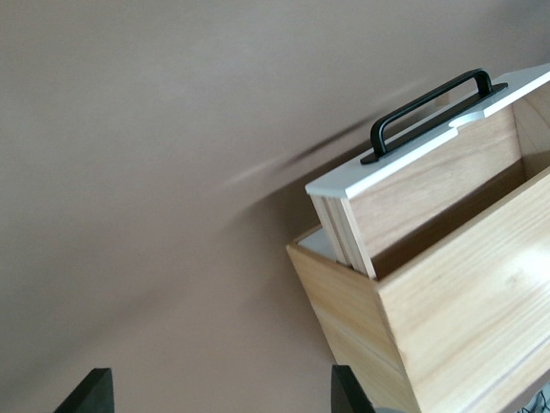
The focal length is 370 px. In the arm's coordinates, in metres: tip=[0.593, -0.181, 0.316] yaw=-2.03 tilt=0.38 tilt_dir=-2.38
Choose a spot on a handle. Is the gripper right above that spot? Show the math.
Handle: pixel (487, 90)
Going straight down, the gripper lands at: (146, 232)
Error right in the image ≈ 0.363 m
Error up in the image ≈ 0.160 m
Image right, in the arm's axes = (cos(yaw), sin(yaw)) = (cos(-2.03), sin(-2.03)) = (-0.443, -0.896)
Image up, in the arm's axes = (-sin(yaw), cos(yaw)) = (0.896, -0.443)
Move = error right × image right + error up × image up = 0.363 × (-0.443, -0.896) + 0.160 × (0.896, -0.443) = (-0.017, -0.396) m
New position = tip + move = (0.593, -0.181) + (-0.017, -0.396) = (0.576, -0.577) m
Length of the move = √((-0.017)² + (-0.396)²) = 0.396 m
Lined up (within 0.02 m)? 0.396 ≥ 0.02, so no
